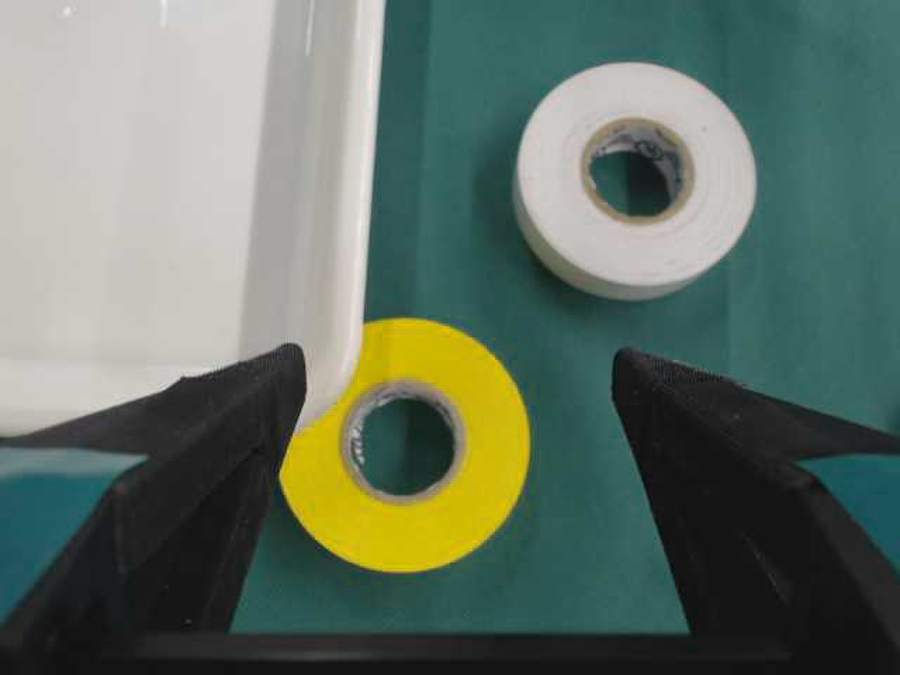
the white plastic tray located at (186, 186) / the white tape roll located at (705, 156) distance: 17 cm
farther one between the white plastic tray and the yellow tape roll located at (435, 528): The white plastic tray
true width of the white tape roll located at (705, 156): 8 cm
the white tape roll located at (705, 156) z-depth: 28 cm
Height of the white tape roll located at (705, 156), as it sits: 2 cm
